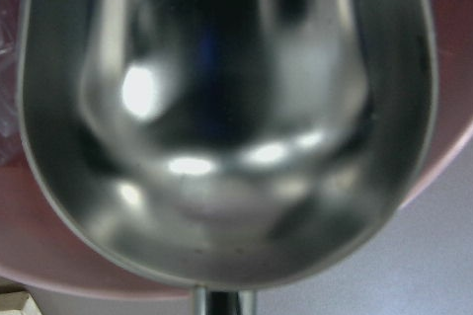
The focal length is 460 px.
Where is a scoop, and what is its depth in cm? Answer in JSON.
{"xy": [228, 82], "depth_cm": 12.3}
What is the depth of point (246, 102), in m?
0.123
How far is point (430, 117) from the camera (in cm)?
14.0
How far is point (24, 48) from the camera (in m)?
0.137
